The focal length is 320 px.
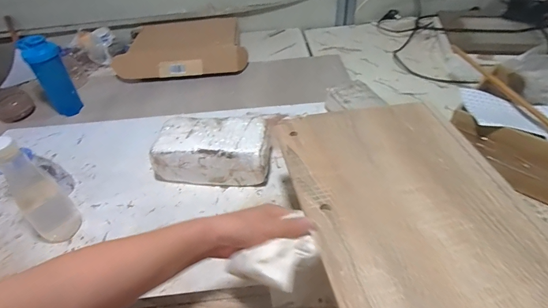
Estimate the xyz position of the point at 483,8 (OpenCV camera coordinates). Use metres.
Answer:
(0.841, -0.588, 1.370)

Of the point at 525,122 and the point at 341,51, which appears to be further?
the point at 341,51

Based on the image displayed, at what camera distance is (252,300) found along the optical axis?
17.46 inches

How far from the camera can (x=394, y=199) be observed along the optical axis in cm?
43.3

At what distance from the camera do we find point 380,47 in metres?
1.17

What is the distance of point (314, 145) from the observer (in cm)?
53.0

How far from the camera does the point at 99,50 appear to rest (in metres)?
1.20

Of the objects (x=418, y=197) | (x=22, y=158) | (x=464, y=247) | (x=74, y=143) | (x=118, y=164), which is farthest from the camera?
(x=74, y=143)

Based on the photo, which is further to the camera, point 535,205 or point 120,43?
point 120,43

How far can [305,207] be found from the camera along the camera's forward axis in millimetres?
430

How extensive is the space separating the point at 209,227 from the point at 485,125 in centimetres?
56.4

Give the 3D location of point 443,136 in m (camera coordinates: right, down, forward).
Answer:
(0.267, -0.028, 0.539)

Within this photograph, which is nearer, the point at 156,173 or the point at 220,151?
the point at 220,151

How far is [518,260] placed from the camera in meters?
0.37

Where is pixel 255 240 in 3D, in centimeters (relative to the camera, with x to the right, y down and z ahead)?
(-2.3, 10.3, 38.7)

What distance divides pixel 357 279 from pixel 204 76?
0.85 m

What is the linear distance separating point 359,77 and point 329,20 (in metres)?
0.41

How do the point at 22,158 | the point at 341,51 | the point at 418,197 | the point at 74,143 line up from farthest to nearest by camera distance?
the point at 341,51 → the point at 74,143 → the point at 22,158 → the point at 418,197

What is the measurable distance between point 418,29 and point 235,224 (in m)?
1.13

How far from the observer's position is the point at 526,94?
2.423 ft

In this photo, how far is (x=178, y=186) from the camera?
703 millimetres

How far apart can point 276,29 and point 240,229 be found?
112.6cm

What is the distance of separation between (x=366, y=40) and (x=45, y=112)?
1136mm
